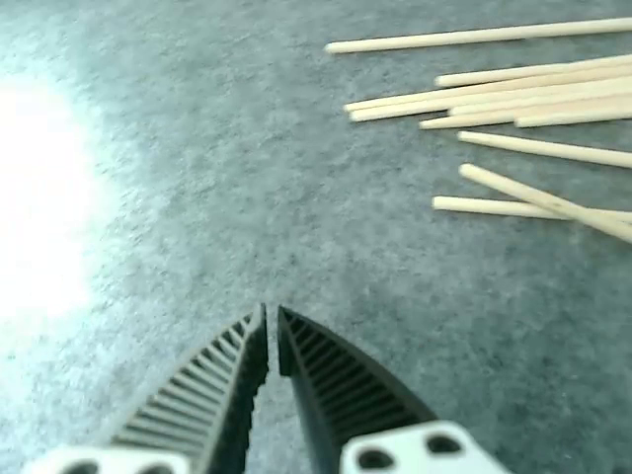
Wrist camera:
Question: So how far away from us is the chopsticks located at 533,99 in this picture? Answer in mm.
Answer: 198 mm

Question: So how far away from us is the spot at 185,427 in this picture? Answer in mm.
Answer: 82 mm

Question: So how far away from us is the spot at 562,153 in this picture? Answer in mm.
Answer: 185 mm

